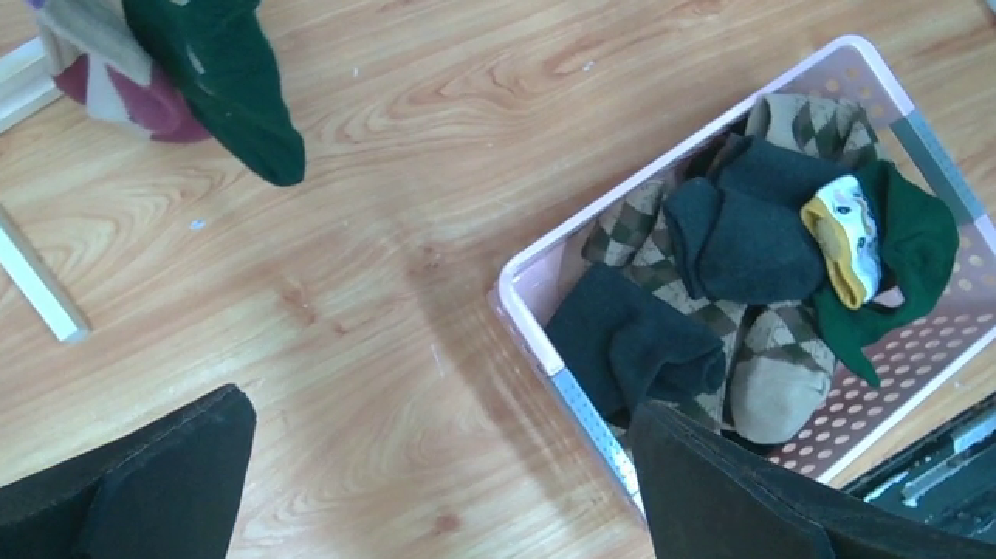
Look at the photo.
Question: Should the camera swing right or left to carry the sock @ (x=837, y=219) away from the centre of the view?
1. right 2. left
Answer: 2.

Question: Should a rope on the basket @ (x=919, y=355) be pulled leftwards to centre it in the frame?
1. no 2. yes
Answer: 2.

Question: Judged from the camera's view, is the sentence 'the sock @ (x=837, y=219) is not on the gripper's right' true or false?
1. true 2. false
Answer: 2.

